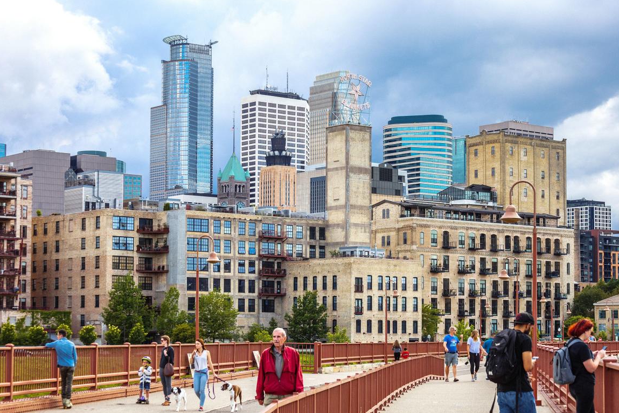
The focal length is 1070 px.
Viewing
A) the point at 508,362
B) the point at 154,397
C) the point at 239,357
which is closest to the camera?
the point at 508,362

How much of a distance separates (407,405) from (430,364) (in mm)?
18415

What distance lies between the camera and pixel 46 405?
29730mm

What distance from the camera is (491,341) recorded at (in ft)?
128

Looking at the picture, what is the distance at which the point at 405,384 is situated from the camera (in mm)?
39160

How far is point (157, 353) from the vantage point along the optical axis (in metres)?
38.6

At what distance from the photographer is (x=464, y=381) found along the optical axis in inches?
1745

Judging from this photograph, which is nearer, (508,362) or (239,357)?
(508,362)

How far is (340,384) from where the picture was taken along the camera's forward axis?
21937 mm

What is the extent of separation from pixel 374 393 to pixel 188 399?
971 cm

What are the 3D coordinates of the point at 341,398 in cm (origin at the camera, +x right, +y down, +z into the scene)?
(67, 397, 2217)

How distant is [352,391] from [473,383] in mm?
20186

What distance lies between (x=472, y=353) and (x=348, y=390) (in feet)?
73.4

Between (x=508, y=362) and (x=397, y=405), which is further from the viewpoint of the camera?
(x=397, y=405)

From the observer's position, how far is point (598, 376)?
20624 mm

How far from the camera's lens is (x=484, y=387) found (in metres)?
39.6

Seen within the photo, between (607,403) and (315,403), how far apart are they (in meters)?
5.20

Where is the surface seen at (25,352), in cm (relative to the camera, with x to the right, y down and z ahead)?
(-777, 398, 2918)

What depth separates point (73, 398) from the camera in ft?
104

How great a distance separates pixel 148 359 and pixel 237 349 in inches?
611

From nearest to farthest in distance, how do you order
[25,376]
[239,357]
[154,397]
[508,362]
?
[508,362] < [25,376] < [154,397] < [239,357]

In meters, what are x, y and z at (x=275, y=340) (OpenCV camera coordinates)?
(-0.62, 2.46, 19.63)

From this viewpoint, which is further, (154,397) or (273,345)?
(154,397)
